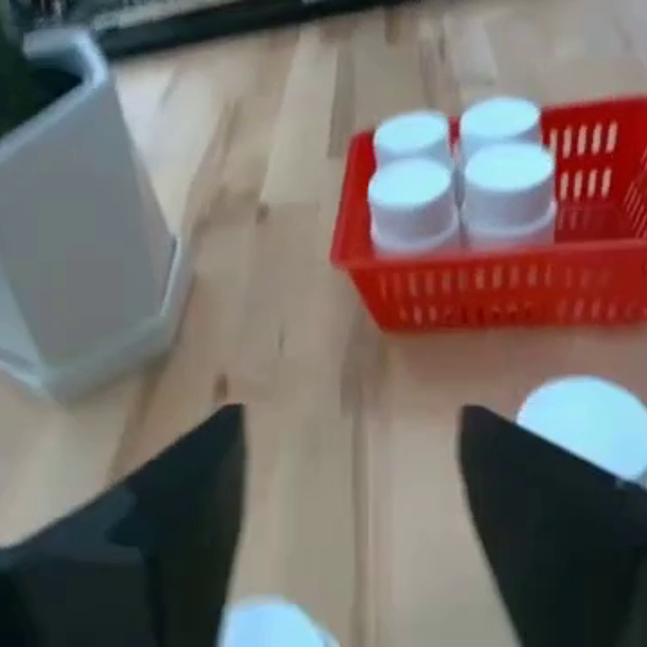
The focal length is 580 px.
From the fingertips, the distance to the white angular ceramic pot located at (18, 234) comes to 7.9in.
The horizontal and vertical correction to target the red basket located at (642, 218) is 6.4in right and 0.3in up.
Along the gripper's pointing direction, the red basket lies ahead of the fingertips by 7.9in.
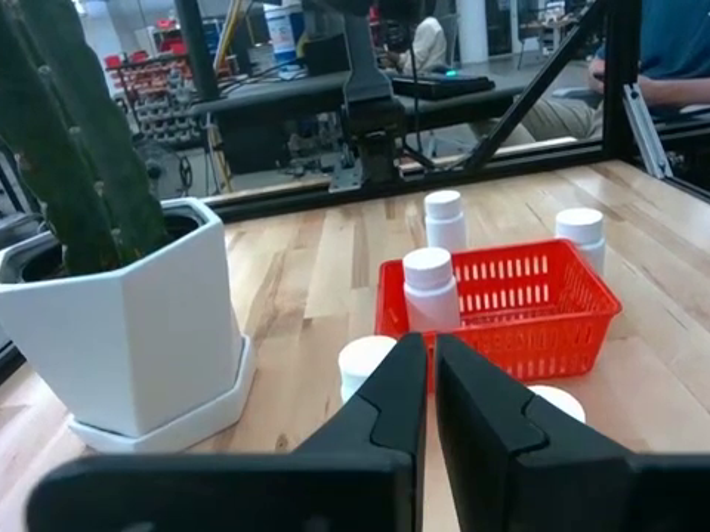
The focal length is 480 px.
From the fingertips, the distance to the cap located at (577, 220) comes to 12.8in.
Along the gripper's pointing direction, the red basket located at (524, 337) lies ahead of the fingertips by 7.2in.
